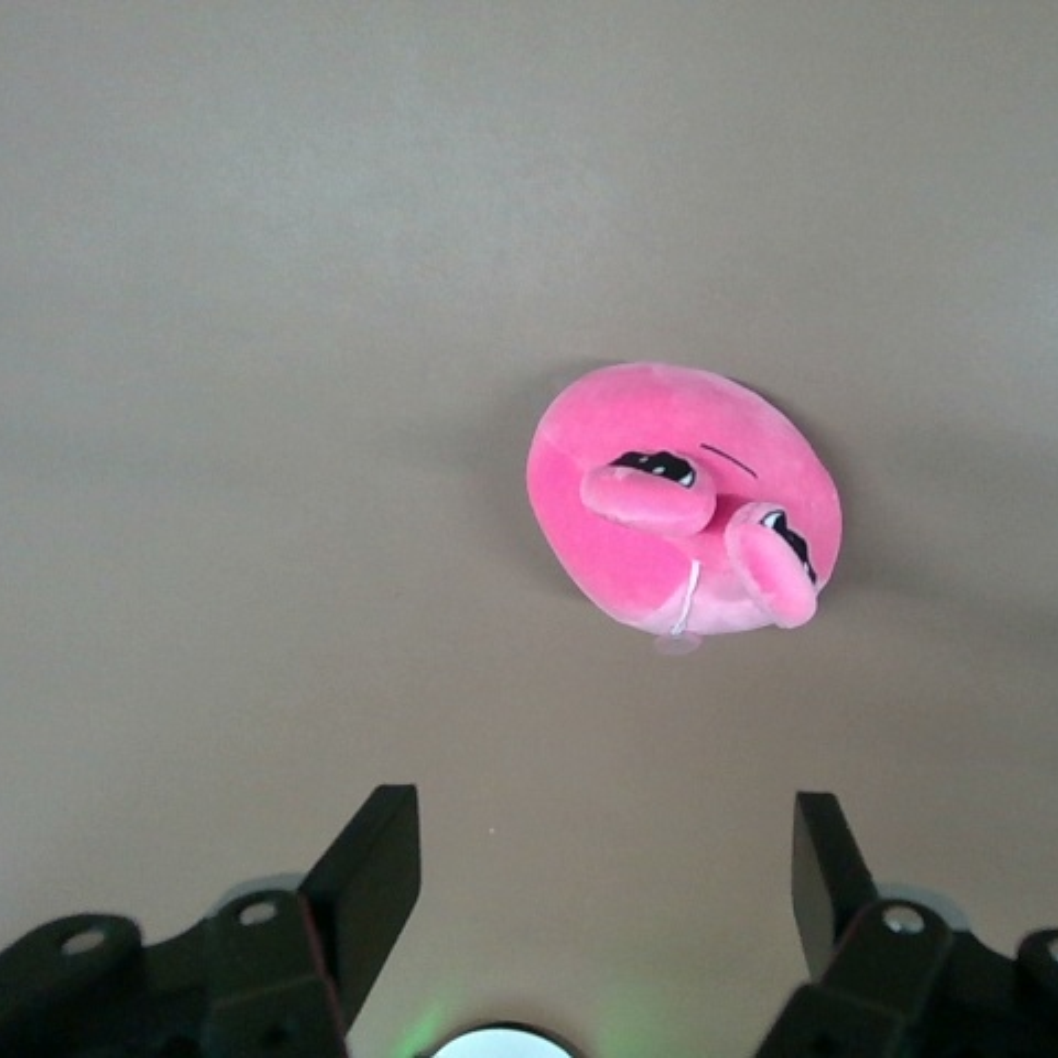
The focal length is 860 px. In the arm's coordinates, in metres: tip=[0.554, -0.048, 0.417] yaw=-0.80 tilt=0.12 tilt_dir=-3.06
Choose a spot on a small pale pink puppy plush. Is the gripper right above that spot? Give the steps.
Small pale pink puppy plush: pixel (684, 501)
Where the gripper would land: (681, 563)
Error right in the picture ≈ 0.004 m
Error up in the picture ≈ 0.038 m
Picture right, in the arm's axes = (cos(yaw), sin(yaw)) = (cos(-0.80), sin(-0.80)) = (0.697, -0.717)
Picture up, in the arm's axes = (-sin(yaw), cos(yaw)) = (0.717, 0.697)
Move = error right × picture right + error up × picture up = 0.004 × (0.697, -0.717) + 0.038 × (0.717, 0.697) = (0.030, 0.024) m
New position = tip + move = (0.554, -0.048) + (0.030, 0.024) = (0.584, -0.024) m
Distance to move = √(0.030² + 0.024²) = 0.038 m
Lined up (within 0.02 m)? 0.038 ≥ 0.02, so no
